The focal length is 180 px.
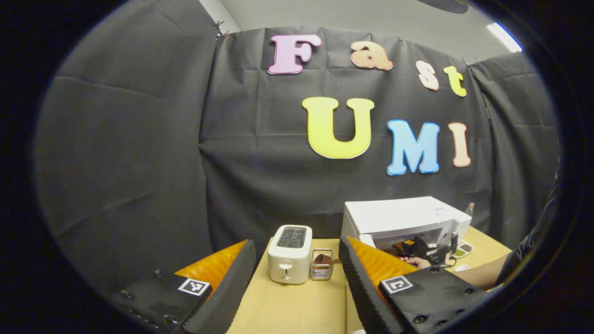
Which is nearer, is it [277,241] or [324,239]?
[277,241]

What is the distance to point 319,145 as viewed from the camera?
2.647 feet

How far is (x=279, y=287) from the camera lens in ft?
1.56

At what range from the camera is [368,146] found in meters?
0.81

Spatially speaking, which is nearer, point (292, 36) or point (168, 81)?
point (168, 81)

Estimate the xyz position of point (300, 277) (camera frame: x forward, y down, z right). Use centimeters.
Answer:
(47.1, 40.5, 1.4)

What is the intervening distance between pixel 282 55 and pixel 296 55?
81mm

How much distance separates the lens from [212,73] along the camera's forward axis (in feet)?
2.48

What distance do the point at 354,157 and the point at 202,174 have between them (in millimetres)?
735

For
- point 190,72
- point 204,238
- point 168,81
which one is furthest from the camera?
point 204,238

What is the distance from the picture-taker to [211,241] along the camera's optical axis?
0.83 metres

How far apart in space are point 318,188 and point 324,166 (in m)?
0.12

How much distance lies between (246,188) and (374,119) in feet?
2.42

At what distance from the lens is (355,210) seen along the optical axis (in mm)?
603

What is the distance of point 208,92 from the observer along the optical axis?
76.2cm

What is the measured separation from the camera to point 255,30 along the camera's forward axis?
759 millimetres

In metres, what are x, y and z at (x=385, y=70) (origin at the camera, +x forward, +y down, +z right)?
(0.785, -0.627, 0.513)

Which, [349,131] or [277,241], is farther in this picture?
[349,131]

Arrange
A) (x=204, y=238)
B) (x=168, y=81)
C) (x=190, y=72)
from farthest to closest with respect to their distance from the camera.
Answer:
(x=204, y=238) → (x=190, y=72) → (x=168, y=81)

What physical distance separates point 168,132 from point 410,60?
1397mm

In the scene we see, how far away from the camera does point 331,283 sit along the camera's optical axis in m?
0.50

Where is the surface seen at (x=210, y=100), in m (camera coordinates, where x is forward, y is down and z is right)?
(0.766, -0.383, -0.440)

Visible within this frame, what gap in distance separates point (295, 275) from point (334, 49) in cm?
123.1
